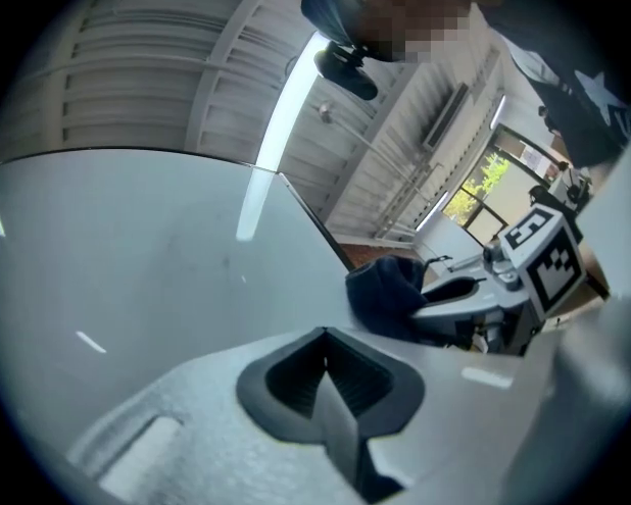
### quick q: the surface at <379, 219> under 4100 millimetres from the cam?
yes

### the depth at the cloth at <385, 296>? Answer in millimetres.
152 millimetres

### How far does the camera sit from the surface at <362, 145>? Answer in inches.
59.5 inches

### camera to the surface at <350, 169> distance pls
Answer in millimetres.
1674 millimetres

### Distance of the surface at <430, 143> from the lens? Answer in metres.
1.611 metres

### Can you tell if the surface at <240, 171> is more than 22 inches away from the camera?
no

